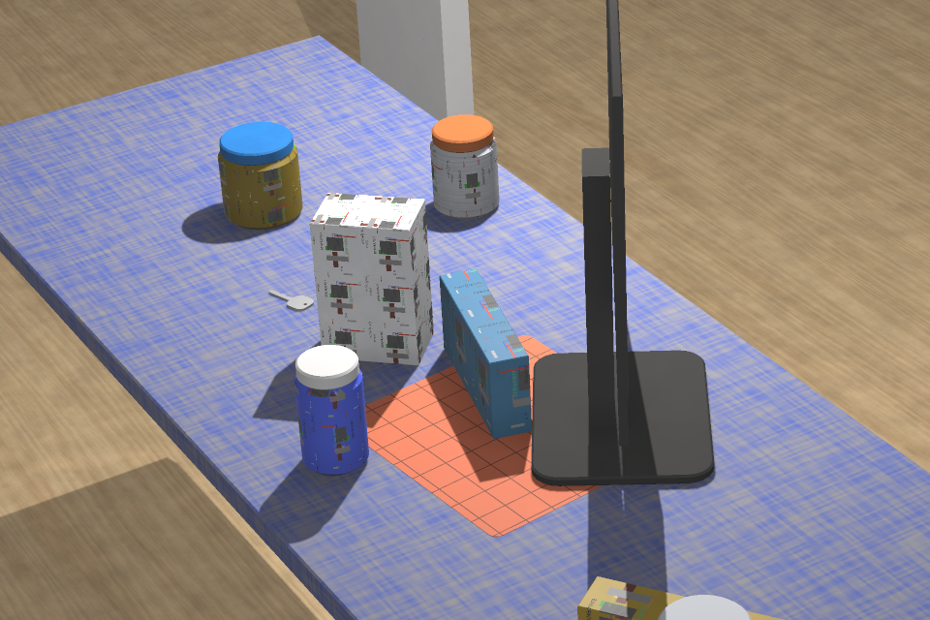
From the lens, the box at pixel 485,354 is about two hundred twenty-six centimetres away.
Comparing the jar at pixel 464,167 with the surface at 605,117, the object at greater depth is the surface at 605,117.
Measured from the camera, the closer of the surface at 744,325 and the surface at 484,135 is the surface at 484,135.
